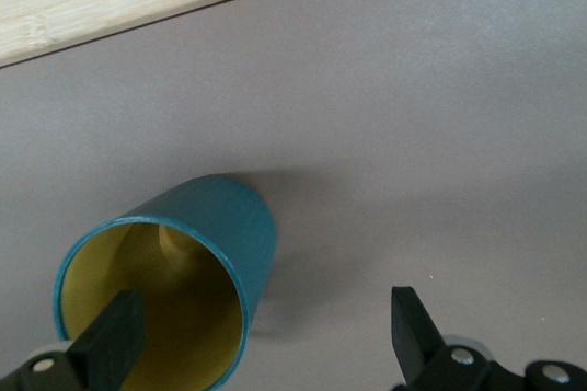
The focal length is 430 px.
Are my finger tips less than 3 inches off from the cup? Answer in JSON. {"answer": false}
